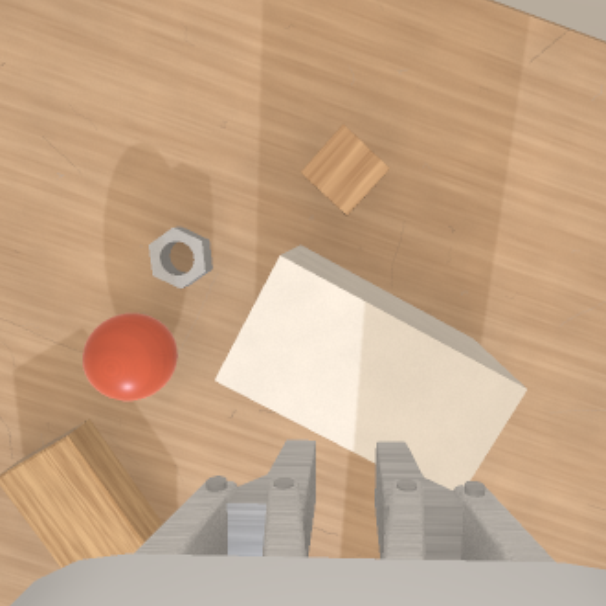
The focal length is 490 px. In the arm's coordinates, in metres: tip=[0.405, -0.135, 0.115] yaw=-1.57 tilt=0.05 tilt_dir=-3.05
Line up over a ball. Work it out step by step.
Ball: pixel (129, 357)
Going straight down, the gripper lands at: (346, 419)
Error right in the image ≈ -0.096 m
Error up in the image ≈ 0.011 m
Image right, in the arm's axes = (cos(yaw), sin(yaw)) = (cos(-1.57), sin(-1.57)) = (0.001, -1.000)
Image up, in the arm's axes = (-sin(yaw), cos(yaw)) = (1.000, 0.001)
Move = error right × image right + error up × image up = -0.096 × (0.001, -1.000) + 0.011 × (1.000, 0.001) = (0.011, 0.096) m
New position = tip + move = (0.405, -0.135) + (0.011, 0.096) = (0.416, -0.039) m
Distance to move = √(0.011² + 0.096²) = 0.097 m
Already lined up (within 0.02 m)? 0.097 ≥ 0.02, so no
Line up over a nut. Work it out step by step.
Nut: pixel (166, 263)
Going straight down, the gripper lands at: (346, 419)
Error right in the image ≈ -0.090 m
Error up in the image ≈ 0.050 m
Image right, in the arm's axes = (cos(yaw), sin(yaw)) = (cos(-1.57), sin(-1.57)) = (0.001, -1.000)
Image up, in the arm's axes = (-sin(yaw), cos(yaw)) = (1.000, 0.001)
Move = error right × image right + error up × image up = -0.090 × (0.001, -1.000) + 0.050 × (1.000, 0.001) = (0.050, 0.090) m
New position = tip + move = (0.405, -0.135) + (0.050, 0.090) = (0.455, -0.045) m
Distance to move = √(0.050² + 0.090²) = 0.103 m
Already lined up (within 0.02 m)? 0.103 ≥ 0.02, so no
